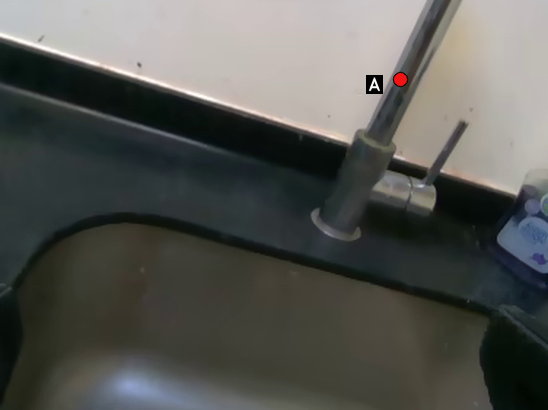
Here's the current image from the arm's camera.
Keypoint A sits 30.0 centimetres from the gripper's fingertips.
